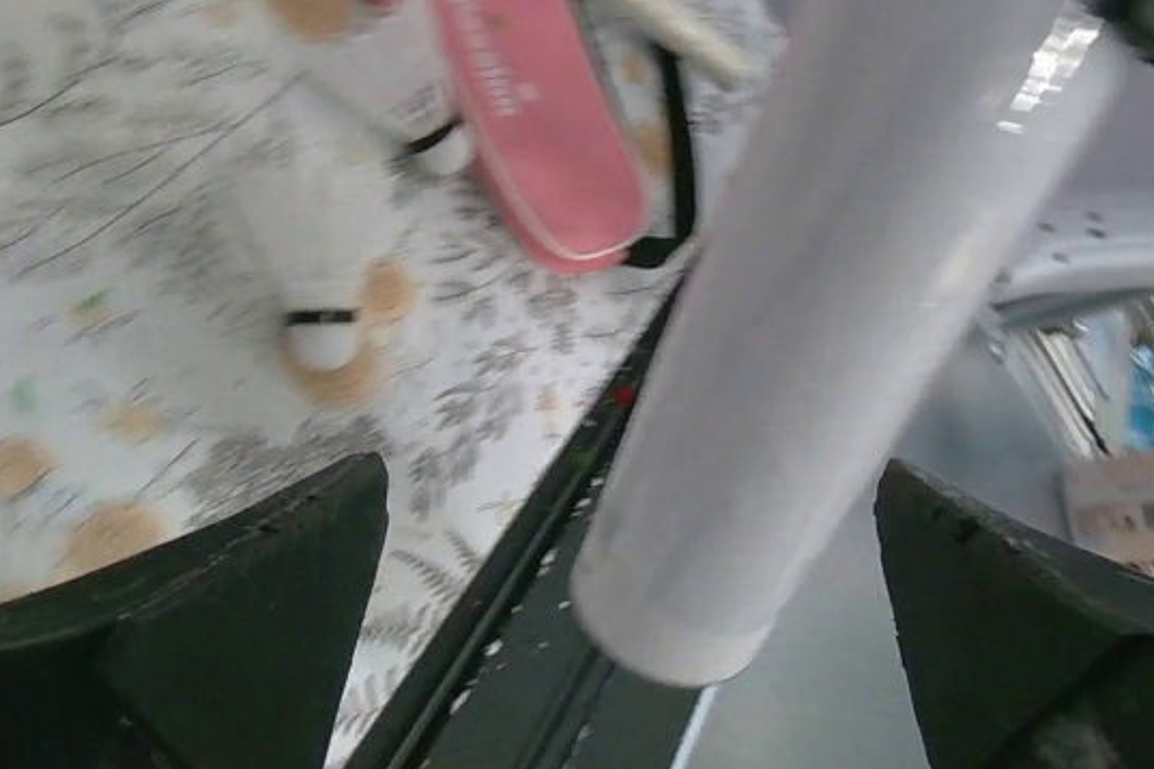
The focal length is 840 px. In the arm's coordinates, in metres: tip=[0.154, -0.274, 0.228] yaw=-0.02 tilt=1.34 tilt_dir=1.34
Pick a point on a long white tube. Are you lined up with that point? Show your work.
Long white tube: at (948, 76)
Going straight down, the gripper lands at: (223, 590)
Offset right in the image ≈ 0.023 m
Offset up in the image ≈ 0.065 m
Image right, in the arm's axes = (cos(yaw), sin(yaw)) = (cos(-0.02), sin(-0.02)) = (1.000, -0.020)
Image up, in the arm's axes = (-sin(yaw), cos(yaw)) = (0.020, 1.000)
Move = offset right × image right + offset up × image up = 0.023 × (1.000, -0.020) + 0.065 × (0.020, 1.000) = (0.024, 0.065) m
Target = tip + move = (0.154, -0.274) + (0.024, 0.065) = (0.178, -0.209) m
Length of the move = √(0.024² + 0.065²) = 0.069 m
Lined up (within 0.02 m)? 0.069 ≥ 0.02, so no
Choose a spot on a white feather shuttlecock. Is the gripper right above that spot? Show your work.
White feather shuttlecock: at (314, 230)
Going straight down, the gripper lands at: (223, 590)
Offset right in the image ≈ 0.008 m
Offset up in the image ≈ 0.150 m
Image right, in the arm's axes = (cos(yaw), sin(yaw)) = (cos(-0.02), sin(-0.02)) = (1.000, -0.020)
Image up, in the arm's axes = (-sin(yaw), cos(yaw)) = (0.020, 1.000)
Move = offset right × image right + offset up × image up = 0.008 × (1.000, -0.020) + 0.150 × (0.020, 1.000) = (0.011, 0.150) m
Target = tip + move = (0.154, -0.274) + (0.011, 0.150) = (0.165, -0.124) m
Length of the move = √(0.011² + 0.150²) = 0.150 m
Lined up (within 0.02 m)? 0.150 ≥ 0.02, so no
